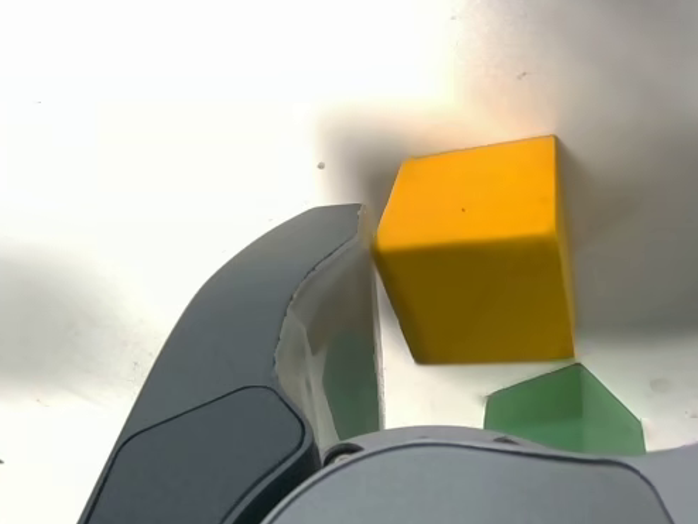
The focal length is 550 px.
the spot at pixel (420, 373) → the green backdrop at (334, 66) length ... No green backdrop in view.
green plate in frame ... No.
yellow cube position in the image ... (479, 253)
measured depth of the spot at pixel (140, 242) ... 8.1 in.
